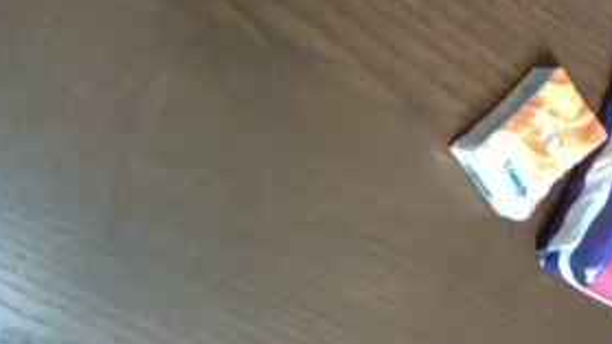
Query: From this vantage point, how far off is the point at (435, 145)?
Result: I'd say 16.2 in.
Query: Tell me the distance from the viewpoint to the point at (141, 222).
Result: Looks like 14.4 in.
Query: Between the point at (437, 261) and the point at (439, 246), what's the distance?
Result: They're about 0.4 in apart.
